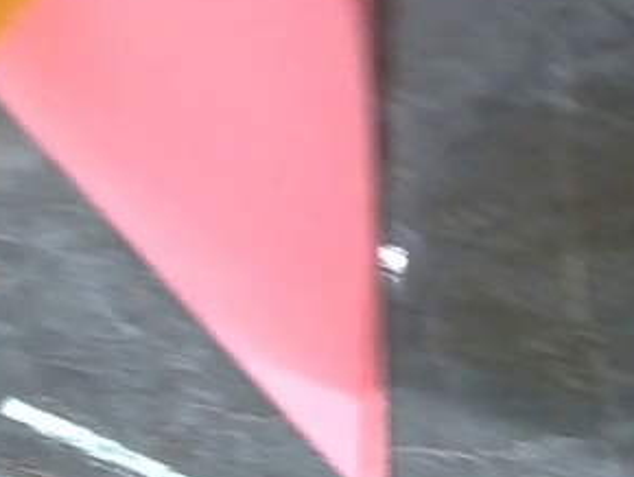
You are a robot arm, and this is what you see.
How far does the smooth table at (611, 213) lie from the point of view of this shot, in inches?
That's 3.8 inches.
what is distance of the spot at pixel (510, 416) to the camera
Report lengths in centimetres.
It's 11.0 centimetres away.
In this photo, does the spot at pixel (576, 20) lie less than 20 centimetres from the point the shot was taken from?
Yes.
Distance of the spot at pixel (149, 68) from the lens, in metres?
About 0.111 metres.
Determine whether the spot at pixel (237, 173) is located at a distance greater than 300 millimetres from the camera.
No.
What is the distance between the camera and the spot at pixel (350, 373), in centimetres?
Roughly 11.7 centimetres.
